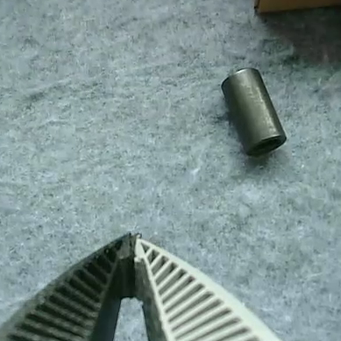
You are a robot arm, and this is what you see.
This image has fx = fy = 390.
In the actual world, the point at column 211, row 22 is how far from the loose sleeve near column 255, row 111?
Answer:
2.4 inches
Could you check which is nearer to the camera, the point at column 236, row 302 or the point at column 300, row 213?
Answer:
the point at column 236, row 302
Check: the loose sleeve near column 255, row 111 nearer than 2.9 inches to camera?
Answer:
no
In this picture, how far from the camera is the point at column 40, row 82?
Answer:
7.8 inches
